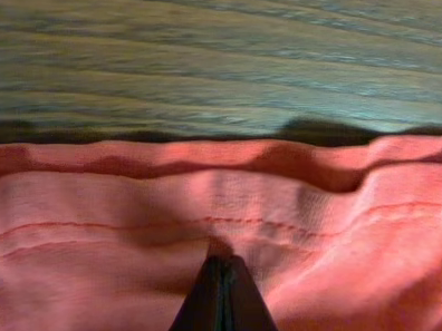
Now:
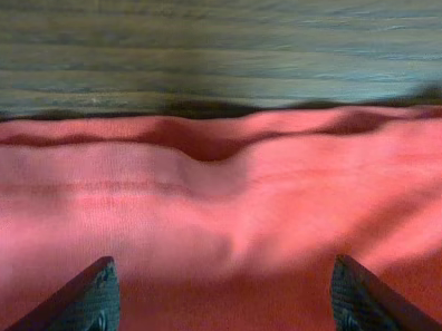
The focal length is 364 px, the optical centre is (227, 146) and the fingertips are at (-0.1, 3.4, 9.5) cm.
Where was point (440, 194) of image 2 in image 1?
out of view
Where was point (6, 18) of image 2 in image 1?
[119, 4]
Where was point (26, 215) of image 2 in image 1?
[105, 261]
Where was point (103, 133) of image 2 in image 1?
[210, 159]
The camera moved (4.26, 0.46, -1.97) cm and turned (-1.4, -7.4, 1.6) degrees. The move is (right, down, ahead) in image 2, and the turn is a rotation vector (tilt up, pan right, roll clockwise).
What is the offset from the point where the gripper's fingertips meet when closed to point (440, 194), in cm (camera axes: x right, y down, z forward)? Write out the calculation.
Match in image 1: out of view, so can't triangulate
Depth by eye ≈ 12.7 cm
Right of the camera = (x - centre x) × depth / focal length = (440 - 227) × 12.7 / 364 = 7.4 cm
Down from the camera = (y - centre y) × depth / focal length = (194 - 146) × 12.7 / 364 = 1.7 cm
From the fingertips = (right, down, depth) - fingertips = (7.4, 1.7, 12.7) - (-0.1, 3.4, 9.5) = (7.5, -1.7, 3.2) cm
Between the fingers? no
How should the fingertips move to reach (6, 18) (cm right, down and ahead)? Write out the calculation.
Match in image 1: (119, 4)
Lens distortion: small
Without the rotation = (119, 4) rotated by (1.4, 7.4, -1.6) degrees = (164, 0)
Disparity in x = 164 - 6 = 158 px
Pixels from centre = 164 - 227 = -63 px
Depth = (focal length × move right - pixels from centre × move ahead) / disparity = (364 × 4.26 - (-63) × (-1.97)) / 158 = (1550.64 - 124.11) / 158 = 1426.53 / 158 = 9.0 cm
Right of the camera = (x - centre x) × depth / focal length = (6 - 227) × 9.0 / 364 = -5.5 cm
Down from the camera = (y - centre y) × depth / focal length = (18 - 146) × 9.0 / 364 = -3.2 cm
From the fingertips = (right, down, depth) - fingertips = (-5.5, -3.2, 9.0) - (-0.1, 3.4, 9.5) = (-5.4, -6.6, -0.5) cm
Between the fingers? no
